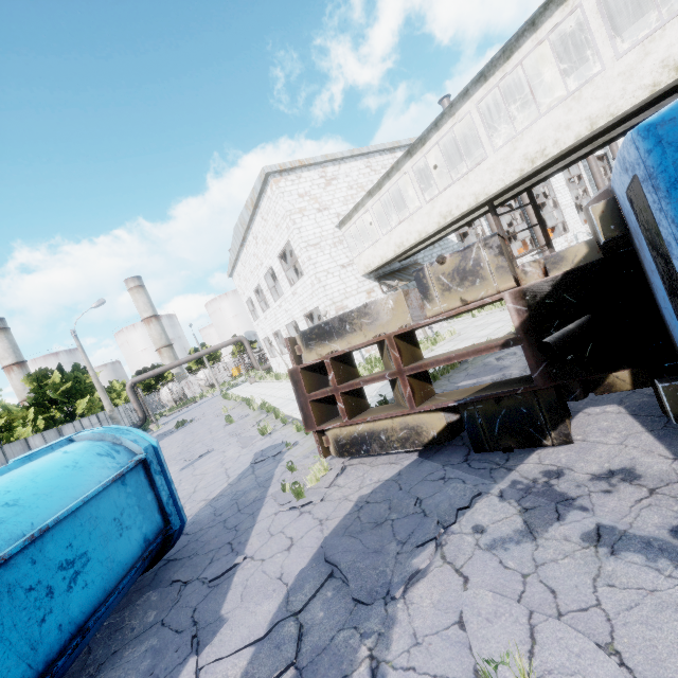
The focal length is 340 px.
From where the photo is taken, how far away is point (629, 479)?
368 centimetres

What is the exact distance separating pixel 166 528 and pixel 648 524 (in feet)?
22.0

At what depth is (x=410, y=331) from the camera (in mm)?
6113

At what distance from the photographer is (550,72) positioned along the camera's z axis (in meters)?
11.1

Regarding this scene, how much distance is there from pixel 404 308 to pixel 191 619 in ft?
18.0

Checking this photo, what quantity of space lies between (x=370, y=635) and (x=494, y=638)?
45.1 inches

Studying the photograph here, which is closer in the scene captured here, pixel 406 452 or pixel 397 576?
pixel 397 576

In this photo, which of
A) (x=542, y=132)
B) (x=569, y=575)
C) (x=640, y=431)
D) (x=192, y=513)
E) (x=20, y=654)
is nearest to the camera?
(x=569, y=575)

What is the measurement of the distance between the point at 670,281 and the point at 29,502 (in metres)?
7.71

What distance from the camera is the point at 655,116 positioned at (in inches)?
90.0

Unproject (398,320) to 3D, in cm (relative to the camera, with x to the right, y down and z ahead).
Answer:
(107, -33, 609)

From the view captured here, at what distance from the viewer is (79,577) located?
4207 mm

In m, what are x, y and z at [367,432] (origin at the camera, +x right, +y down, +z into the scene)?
(0.55, 1.82, 6.59)

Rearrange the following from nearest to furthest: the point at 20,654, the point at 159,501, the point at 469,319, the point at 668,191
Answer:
the point at 668,191 < the point at 20,654 < the point at 159,501 < the point at 469,319

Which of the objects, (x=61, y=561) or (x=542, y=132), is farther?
(x=542, y=132)

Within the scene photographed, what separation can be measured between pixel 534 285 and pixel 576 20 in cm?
1037

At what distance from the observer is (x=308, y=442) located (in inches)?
373

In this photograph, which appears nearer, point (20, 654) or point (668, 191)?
point (668, 191)

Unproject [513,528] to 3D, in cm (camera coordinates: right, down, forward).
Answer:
(190, 206, 370)

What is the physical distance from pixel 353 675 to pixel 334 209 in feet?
61.5

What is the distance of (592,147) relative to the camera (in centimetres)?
1019

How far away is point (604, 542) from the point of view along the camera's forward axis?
3111mm

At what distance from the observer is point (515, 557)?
11.0 ft
